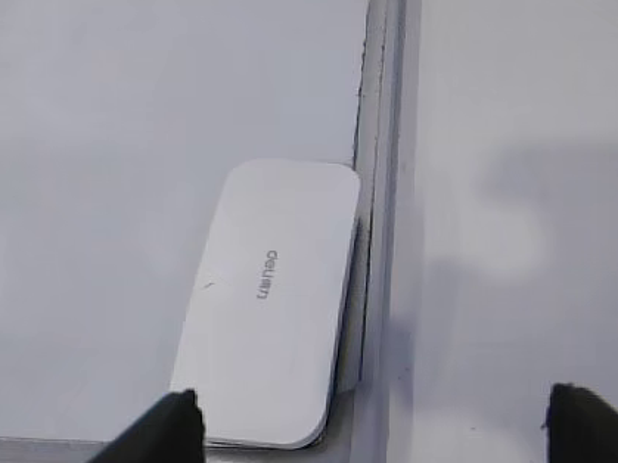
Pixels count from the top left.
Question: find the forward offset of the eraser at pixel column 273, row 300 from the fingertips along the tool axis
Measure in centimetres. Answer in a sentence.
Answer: The remaining forward travel before the fingers are even with the eraser at pixel column 273, row 300 is 16.0 centimetres.

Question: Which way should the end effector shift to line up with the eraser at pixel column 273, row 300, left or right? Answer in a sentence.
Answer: Horizontally, the eraser at pixel column 273, row 300 is offset from the gripper to the left.

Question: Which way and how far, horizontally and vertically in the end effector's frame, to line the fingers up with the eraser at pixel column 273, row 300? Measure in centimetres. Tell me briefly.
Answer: Move the gripper 3.6 centimetres left and 5.2 centimetres down.

